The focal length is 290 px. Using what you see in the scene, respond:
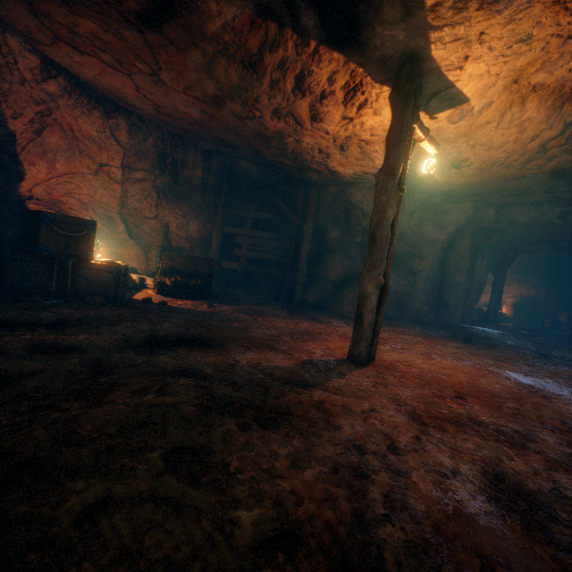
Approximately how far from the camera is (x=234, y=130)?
26.6 feet

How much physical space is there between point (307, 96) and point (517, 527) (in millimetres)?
6351

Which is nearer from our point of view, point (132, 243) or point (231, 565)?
point (231, 565)

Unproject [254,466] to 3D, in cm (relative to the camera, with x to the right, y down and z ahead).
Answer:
(-20, 113, 178)

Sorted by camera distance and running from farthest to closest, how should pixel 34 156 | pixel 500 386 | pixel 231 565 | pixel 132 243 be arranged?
pixel 132 243
pixel 34 156
pixel 500 386
pixel 231 565

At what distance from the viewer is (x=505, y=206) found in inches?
460

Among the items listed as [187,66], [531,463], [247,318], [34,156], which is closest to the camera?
[531,463]

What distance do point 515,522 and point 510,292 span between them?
2231 cm

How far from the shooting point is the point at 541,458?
8.61ft

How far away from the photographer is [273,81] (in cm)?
505

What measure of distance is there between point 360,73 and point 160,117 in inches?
250

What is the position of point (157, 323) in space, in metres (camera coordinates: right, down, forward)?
(-2.25, 0.65, 5.02)

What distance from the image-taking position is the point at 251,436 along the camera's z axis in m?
2.06

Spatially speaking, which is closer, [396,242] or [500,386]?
[500,386]

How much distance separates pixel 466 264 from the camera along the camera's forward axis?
41.9 ft

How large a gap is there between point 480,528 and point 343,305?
8.22 metres

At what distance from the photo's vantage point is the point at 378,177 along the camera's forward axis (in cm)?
456

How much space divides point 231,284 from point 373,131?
8041mm

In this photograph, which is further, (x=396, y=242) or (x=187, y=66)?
(x=396, y=242)

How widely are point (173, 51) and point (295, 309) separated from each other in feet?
22.5

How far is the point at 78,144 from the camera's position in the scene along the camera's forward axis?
28.2 ft

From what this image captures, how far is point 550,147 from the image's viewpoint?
6.23m

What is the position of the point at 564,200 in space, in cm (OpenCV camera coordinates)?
(1005, -308, 1033)
